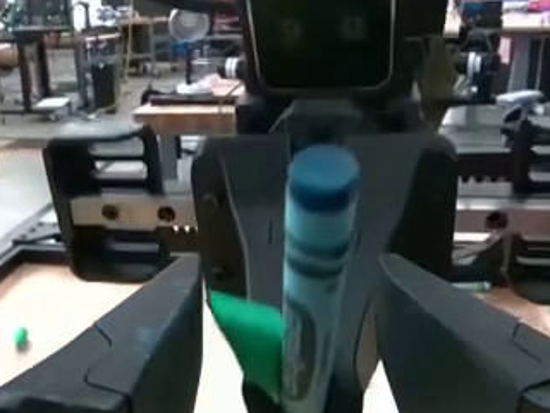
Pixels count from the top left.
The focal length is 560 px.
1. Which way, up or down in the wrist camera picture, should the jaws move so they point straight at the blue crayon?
Up
